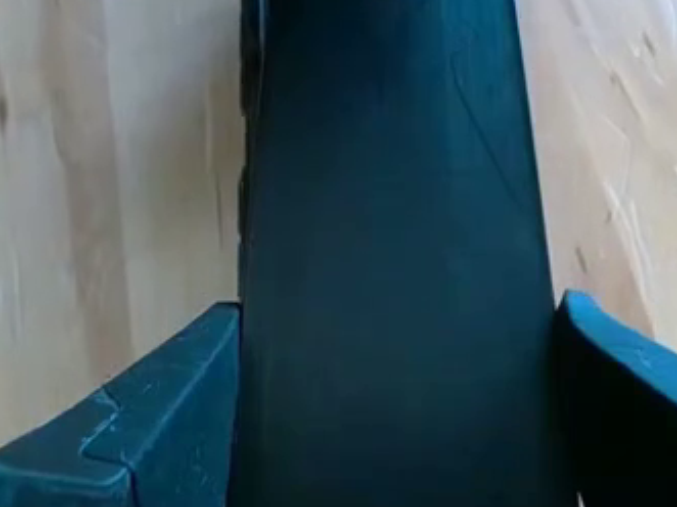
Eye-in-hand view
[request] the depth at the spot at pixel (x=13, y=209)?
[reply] 18.1 cm
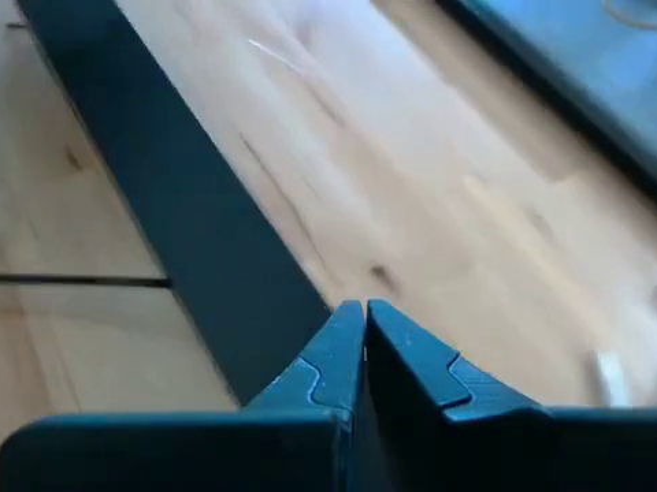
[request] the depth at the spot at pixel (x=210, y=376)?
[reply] 20.1 cm
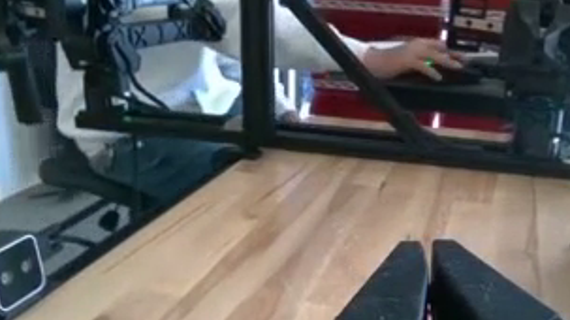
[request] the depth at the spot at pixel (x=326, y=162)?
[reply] 74.0 cm
